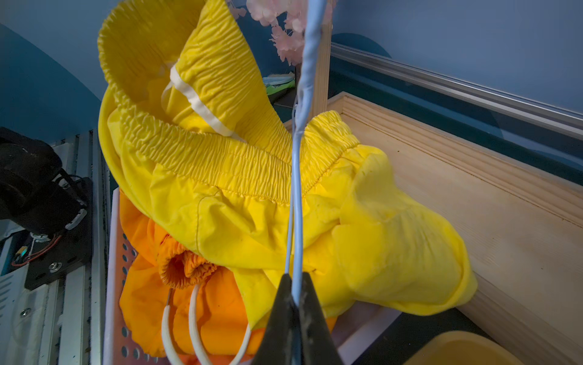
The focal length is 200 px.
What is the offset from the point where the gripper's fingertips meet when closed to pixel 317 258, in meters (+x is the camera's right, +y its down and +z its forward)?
(0.018, 0.009, 0.055)

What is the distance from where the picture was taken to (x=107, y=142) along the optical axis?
0.495ft

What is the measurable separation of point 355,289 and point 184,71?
173 mm

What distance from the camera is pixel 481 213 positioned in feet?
1.04

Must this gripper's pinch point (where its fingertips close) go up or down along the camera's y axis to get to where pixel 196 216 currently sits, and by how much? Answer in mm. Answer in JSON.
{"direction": "up", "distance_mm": 21}

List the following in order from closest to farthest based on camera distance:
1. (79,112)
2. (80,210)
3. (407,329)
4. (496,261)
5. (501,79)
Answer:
1. (407,329)
2. (496,261)
3. (80,210)
4. (501,79)
5. (79,112)

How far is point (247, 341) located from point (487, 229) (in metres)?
0.35

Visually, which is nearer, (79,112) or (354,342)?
(354,342)

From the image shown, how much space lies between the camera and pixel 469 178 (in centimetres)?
36.4

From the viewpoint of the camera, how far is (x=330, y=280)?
0.15 m

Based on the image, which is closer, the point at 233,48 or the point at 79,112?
the point at 233,48

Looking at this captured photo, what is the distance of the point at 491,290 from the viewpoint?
21.4 centimetres

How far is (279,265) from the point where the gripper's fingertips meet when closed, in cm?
5.9

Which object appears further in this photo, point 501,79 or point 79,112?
point 79,112

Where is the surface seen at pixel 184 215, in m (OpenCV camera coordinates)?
(-0.075, 0.029, 0.143)

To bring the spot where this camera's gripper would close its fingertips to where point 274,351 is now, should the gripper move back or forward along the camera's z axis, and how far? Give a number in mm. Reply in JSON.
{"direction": "back", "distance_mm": 34}

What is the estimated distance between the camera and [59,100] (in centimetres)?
50.3

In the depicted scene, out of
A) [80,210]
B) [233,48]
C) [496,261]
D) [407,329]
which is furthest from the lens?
[80,210]

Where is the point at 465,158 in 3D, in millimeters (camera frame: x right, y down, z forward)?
(312, -20, 366)

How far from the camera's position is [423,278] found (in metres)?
0.14

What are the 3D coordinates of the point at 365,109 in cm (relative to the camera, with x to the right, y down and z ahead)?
(17.5, -13.5, 48.6)

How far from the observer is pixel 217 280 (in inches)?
8.31

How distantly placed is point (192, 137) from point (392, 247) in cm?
15.2

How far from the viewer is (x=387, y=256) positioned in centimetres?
13.0

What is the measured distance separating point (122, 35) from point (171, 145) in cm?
7.1

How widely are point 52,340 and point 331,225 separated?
14.45 inches

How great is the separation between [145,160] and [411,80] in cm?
58.6
